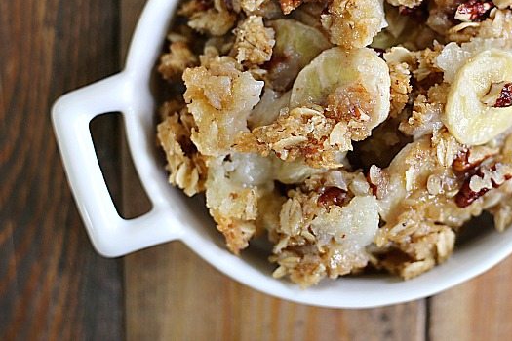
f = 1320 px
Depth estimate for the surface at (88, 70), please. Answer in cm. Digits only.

43.0

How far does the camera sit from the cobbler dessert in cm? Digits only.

35.5

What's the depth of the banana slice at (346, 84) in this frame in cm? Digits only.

35.6

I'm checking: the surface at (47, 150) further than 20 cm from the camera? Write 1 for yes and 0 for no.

1

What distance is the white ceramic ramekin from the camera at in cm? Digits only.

39.9

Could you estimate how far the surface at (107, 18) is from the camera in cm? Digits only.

43.1

